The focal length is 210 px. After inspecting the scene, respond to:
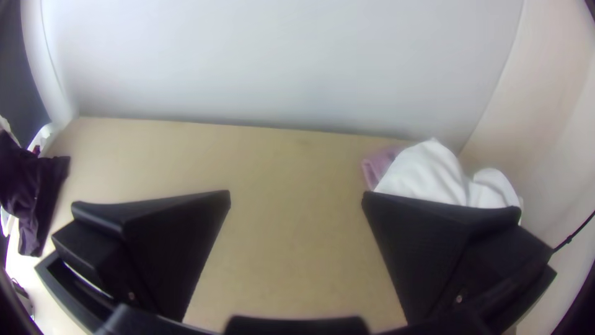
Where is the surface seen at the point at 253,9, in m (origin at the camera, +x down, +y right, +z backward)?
(-0.289, -0.098, -0.392)

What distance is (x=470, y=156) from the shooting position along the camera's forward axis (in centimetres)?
60.5

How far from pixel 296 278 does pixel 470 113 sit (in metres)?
0.70

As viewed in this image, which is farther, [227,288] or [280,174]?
[280,174]

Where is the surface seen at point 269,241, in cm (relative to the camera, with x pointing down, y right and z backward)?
(14.6, -4.2, -29.0)

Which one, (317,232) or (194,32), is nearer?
(317,232)

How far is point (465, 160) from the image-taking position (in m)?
0.63

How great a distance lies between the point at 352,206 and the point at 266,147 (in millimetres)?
203

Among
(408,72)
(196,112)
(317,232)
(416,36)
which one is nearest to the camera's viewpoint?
(317,232)

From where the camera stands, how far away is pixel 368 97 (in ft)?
1.74

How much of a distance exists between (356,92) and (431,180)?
0.31 m

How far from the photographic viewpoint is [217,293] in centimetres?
22.1

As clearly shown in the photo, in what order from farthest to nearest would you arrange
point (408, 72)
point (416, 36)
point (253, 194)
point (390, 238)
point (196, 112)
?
point (196, 112) > point (408, 72) > point (416, 36) > point (253, 194) > point (390, 238)

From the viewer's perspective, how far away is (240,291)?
229mm

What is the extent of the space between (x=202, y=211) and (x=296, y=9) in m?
0.44

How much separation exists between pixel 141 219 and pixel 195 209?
0.03m

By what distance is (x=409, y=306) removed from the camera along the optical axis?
0.06 metres

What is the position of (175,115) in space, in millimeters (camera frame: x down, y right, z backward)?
(-85, -393, -596)

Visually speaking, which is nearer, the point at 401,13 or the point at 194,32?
the point at 401,13

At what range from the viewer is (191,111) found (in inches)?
23.01

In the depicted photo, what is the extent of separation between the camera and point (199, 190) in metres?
0.34

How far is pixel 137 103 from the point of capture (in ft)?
1.85

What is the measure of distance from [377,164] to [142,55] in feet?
2.20
